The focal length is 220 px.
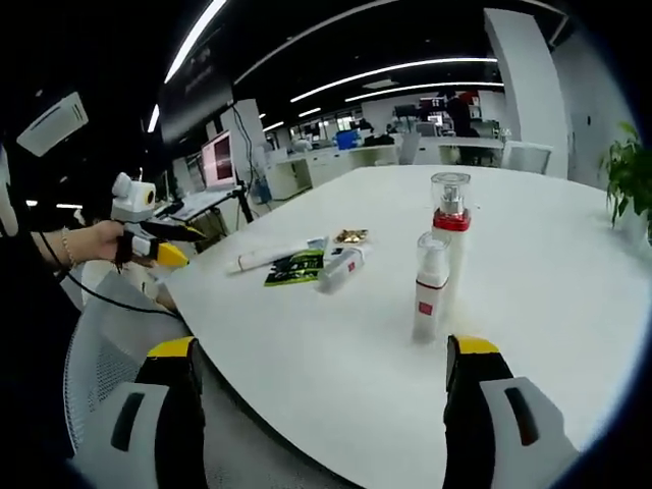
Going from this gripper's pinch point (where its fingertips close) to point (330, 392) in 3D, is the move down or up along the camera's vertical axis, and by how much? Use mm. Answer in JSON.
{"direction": "down", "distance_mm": 98}

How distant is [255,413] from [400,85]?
6.363m

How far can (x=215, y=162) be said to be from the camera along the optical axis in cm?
82.1

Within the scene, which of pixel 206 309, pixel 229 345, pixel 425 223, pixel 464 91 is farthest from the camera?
pixel 464 91

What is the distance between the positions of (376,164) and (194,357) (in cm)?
269.3

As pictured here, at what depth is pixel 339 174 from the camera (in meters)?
2.834

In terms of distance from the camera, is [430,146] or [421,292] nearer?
[421,292]

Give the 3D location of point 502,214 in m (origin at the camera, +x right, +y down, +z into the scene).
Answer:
(0.449, -0.077, 0.395)

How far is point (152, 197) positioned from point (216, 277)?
24.8 cm

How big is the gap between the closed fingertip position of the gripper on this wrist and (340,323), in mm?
152

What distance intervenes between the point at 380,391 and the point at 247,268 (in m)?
0.372

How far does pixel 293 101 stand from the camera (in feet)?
15.302

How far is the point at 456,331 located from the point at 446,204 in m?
0.149

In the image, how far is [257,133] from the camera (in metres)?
4.148

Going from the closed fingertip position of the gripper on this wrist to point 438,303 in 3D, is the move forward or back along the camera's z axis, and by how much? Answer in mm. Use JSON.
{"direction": "forward", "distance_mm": 51}

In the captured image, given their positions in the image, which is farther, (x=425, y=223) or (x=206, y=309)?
(x=425, y=223)

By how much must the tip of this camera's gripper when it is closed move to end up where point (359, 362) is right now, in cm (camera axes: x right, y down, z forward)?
(2.9, 7.5, 8.5)

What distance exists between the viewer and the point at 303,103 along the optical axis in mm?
4766

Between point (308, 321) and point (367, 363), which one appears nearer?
point (367, 363)

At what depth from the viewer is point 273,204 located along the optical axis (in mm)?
3913

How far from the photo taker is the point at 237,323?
1.026 ft

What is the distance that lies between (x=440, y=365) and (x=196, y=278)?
549 millimetres

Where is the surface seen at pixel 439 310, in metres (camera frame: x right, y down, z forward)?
(0.116, 0.064, 0.185)

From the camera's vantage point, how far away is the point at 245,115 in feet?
12.972

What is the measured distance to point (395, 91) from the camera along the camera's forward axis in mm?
4401

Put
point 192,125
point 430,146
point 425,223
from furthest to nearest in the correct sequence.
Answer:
point 430,146, point 192,125, point 425,223

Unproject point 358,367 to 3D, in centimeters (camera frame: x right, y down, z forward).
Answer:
(3.9, 13.3, 20.7)
